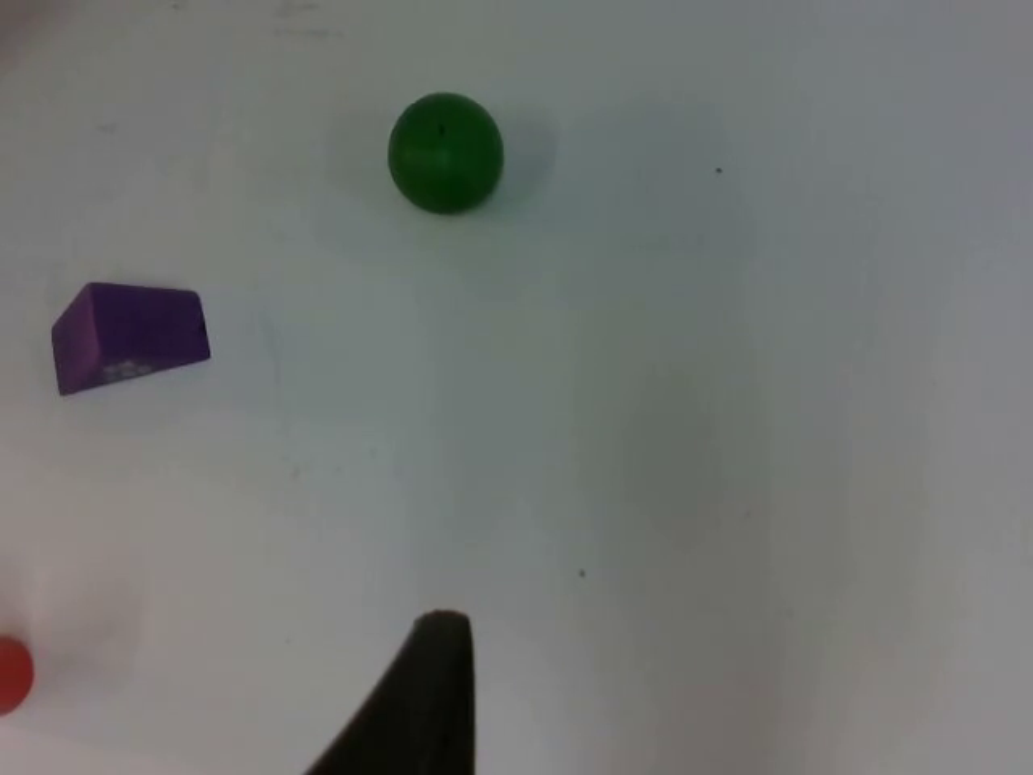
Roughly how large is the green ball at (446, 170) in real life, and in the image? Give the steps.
Real size ≈ 4.3 cm
Opposite edges: (446, 92), (446, 213)
Size in pixels = 213 - 92 = 121 px
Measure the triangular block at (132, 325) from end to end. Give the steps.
Real size ≈ 5.8 cm
Opposite edges: (52, 346), (202, 308)
Size in pixels = sqrt((202 - 52)^2 + (346 - 308)^2) = 155 px
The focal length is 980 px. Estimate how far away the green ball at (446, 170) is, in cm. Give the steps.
Depth = focal length * real size / size in pixels = 980 * 4.3 / 121 = 34.8 cm
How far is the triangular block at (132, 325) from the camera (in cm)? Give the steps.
Depth = focal length * real size / size in pixels = 980 * 5.8 / 155 = 36.7 cm
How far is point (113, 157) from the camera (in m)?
0.405
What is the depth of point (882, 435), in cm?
36.1
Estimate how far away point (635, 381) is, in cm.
37.1
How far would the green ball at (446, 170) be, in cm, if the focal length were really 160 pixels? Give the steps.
Depth = focal length * real size / size in pixels = 160 * 4.3 / 121 = 5.7 cm
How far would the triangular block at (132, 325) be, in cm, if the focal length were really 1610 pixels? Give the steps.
Depth = focal length * real size / size in pixels = 1610 * 5.8 / 155 = 60.2 cm
